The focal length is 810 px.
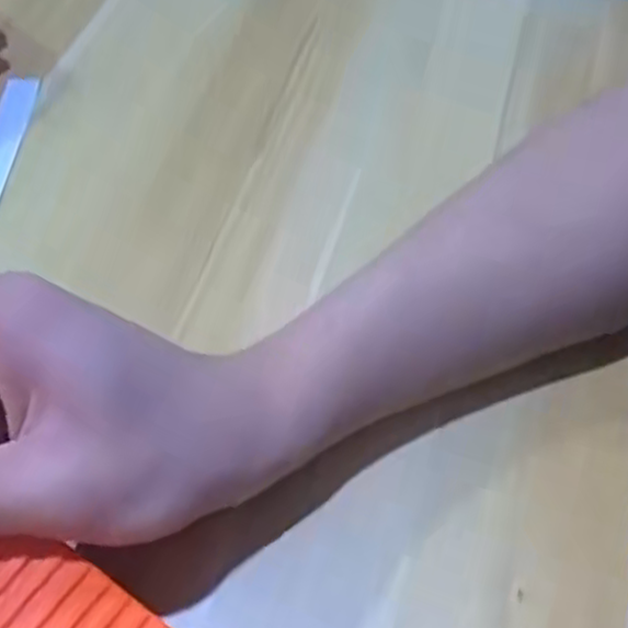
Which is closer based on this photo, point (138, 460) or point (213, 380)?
point (138, 460)

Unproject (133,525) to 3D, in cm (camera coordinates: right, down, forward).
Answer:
(-5.0, 5.9, 22.1)

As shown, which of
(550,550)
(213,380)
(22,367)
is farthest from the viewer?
(550,550)

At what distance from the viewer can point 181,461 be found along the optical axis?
8.95 inches

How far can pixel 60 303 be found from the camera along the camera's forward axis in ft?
0.746

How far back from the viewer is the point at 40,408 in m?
0.215

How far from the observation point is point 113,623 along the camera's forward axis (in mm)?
221

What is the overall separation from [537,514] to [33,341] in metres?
0.183

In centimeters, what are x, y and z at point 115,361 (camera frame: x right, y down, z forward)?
(-5.6, 1.3, 22.8)

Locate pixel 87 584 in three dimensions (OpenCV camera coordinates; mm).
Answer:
(-64, 76, 223)

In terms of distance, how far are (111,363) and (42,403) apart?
0.87 inches

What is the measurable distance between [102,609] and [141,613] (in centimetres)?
1.1

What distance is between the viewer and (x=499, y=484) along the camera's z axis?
29.3 centimetres

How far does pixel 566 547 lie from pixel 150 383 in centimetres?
15.6

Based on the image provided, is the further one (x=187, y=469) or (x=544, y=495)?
(x=544, y=495)

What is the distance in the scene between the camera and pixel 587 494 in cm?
29.4

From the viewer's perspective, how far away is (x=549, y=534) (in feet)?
0.931

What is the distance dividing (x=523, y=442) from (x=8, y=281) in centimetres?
19.3

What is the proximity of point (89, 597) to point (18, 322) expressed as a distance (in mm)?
79

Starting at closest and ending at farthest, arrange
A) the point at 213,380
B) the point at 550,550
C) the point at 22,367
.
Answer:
the point at 22,367 → the point at 213,380 → the point at 550,550

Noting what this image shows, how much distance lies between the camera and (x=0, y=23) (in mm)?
438

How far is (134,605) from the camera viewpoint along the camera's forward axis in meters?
0.224
